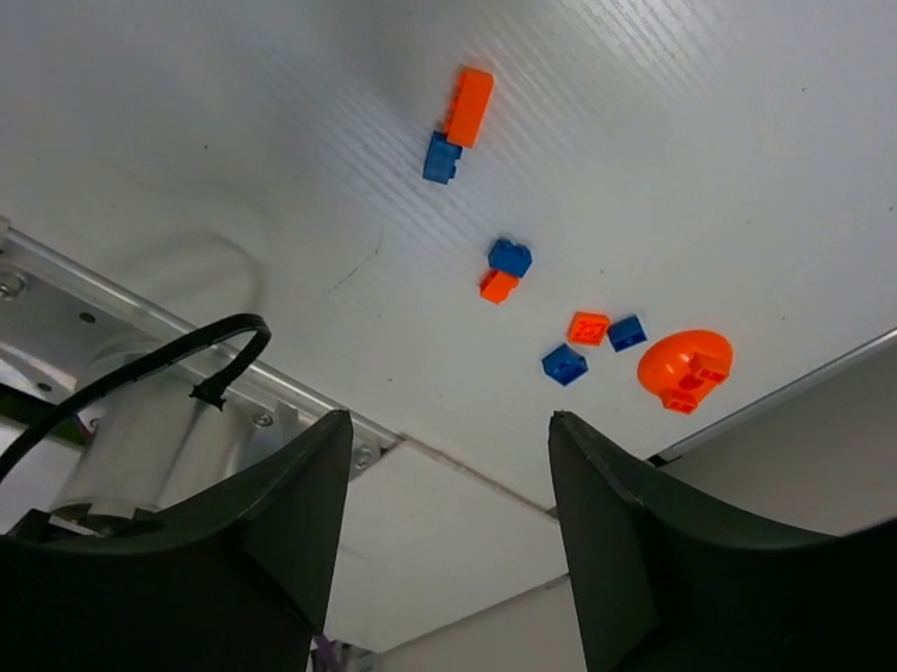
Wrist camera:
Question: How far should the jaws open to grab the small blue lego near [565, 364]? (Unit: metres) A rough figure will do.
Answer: 0.02 metres

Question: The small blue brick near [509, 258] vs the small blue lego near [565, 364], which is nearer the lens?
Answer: the small blue brick

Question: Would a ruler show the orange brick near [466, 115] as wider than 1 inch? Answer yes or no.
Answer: no

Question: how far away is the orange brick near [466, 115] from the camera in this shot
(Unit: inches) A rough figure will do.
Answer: 7 inches

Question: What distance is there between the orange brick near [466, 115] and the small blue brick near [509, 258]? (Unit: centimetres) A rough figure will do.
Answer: 6 centimetres

